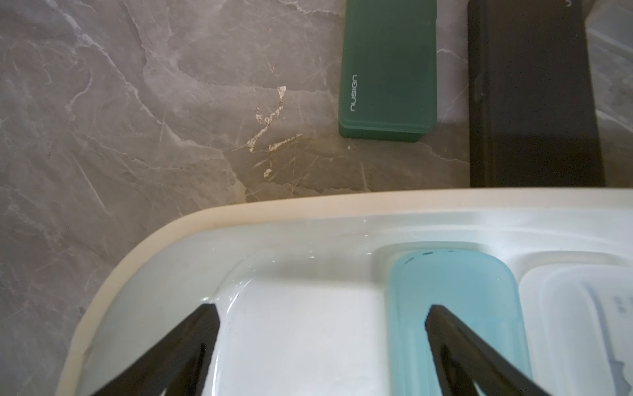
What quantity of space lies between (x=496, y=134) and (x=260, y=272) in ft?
0.615

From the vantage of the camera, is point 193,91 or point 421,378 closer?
point 421,378

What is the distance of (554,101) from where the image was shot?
153 mm

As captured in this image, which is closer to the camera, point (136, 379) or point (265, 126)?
point (136, 379)

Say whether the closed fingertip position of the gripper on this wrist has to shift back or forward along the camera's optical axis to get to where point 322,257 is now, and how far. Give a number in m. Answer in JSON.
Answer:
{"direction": "forward", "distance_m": 0.064}

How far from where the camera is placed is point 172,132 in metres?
0.187

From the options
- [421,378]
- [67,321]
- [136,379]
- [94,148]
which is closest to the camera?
[136,379]

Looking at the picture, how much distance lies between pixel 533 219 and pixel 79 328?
190mm

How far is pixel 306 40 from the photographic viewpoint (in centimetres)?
19.9

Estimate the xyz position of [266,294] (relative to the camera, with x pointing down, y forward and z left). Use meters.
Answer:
(0.068, 0.158, 0.037)

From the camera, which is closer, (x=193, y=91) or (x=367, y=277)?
(x=367, y=277)

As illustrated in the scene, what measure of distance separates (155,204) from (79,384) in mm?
118

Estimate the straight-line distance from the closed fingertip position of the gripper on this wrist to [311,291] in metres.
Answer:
0.064

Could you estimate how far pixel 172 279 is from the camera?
0.344 feet

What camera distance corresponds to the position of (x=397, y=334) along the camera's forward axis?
14.1 centimetres

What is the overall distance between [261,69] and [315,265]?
6.40 inches

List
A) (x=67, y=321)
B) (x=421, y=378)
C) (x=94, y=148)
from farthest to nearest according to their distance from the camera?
(x=94, y=148), (x=67, y=321), (x=421, y=378)

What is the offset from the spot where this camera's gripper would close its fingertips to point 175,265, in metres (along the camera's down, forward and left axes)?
(-0.020, 0.004, 0.065)

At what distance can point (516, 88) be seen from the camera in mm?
156

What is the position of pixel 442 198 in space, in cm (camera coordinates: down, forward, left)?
(0.2, 8.6, -4.8)

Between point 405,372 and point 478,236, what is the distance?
3.55 inches

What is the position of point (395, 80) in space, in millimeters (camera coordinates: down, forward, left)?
(-77, 162, -56)

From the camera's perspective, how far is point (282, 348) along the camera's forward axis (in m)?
0.152

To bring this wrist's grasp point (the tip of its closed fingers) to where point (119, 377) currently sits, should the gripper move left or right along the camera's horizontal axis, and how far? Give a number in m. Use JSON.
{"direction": "left", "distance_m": 0.055}

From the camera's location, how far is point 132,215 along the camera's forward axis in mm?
175

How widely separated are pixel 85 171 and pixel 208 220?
0.591ft

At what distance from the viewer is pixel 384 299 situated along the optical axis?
155 mm
